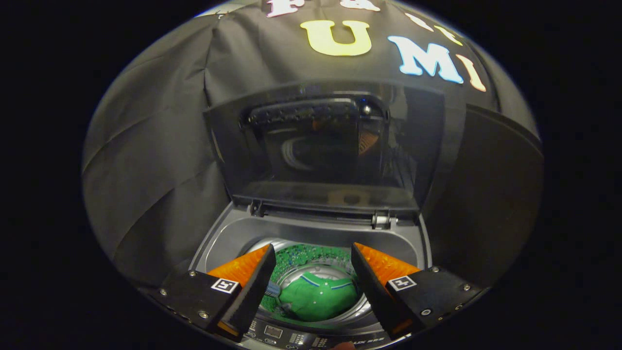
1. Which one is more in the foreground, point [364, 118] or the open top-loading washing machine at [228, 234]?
point [364, 118]
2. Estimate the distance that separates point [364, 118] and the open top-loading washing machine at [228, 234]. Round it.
~0.33 m
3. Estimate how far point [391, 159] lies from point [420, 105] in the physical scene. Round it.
~0.09 m
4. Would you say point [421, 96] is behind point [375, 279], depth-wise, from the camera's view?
yes
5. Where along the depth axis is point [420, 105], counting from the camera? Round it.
~0.14 m
